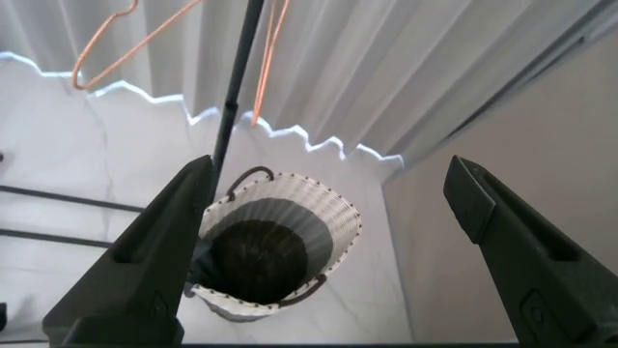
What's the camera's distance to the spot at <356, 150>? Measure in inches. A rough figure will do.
The camera is 66 inches from the spot at <356, 150>.
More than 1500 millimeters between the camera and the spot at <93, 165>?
No.
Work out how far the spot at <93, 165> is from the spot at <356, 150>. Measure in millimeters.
Approximately 1198 millimeters.
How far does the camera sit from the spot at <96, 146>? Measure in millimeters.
Depth: 1188 millimeters.
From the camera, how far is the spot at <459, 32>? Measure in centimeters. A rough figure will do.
Depth: 109 centimeters.
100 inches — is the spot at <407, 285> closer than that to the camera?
Yes.
